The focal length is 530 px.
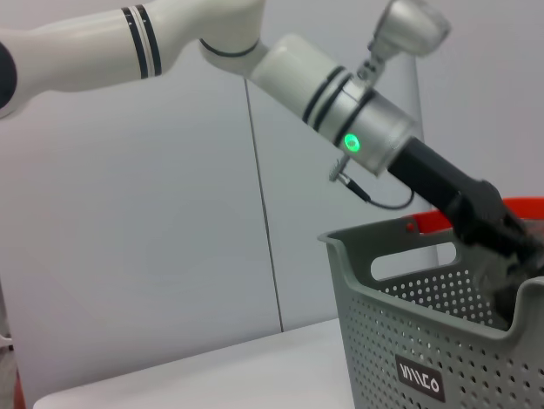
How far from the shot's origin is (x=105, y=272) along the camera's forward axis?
2.693 ft

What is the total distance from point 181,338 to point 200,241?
6.31 inches

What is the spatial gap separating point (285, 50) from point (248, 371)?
1.472ft

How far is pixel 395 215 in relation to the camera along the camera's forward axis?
0.93 metres

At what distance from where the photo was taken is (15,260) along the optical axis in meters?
0.79

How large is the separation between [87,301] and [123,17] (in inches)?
19.77

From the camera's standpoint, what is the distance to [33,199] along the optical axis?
788mm

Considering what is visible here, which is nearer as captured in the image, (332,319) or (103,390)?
(103,390)

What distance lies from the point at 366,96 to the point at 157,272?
19.29 inches

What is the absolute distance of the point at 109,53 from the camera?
0.45 metres

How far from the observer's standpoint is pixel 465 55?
76.8cm

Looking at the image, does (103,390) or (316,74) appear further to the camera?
(103,390)

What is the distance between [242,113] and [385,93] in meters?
0.25

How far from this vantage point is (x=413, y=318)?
379 mm

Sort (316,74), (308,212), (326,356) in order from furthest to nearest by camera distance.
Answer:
(308,212) → (326,356) → (316,74)

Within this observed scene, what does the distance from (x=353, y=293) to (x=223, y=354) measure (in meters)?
0.41

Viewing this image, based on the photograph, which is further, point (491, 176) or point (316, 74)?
point (491, 176)

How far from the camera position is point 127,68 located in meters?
0.46

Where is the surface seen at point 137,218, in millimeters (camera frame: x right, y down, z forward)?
(-209, 22, 826)

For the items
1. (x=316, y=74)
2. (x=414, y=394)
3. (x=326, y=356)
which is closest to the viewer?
(x=414, y=394)

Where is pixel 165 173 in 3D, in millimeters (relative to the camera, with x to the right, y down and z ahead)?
(-167, -48, 831)

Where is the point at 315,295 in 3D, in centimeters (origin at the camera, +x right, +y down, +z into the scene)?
(7.5, 15.6, 90.4)

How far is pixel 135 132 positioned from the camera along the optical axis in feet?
2.67
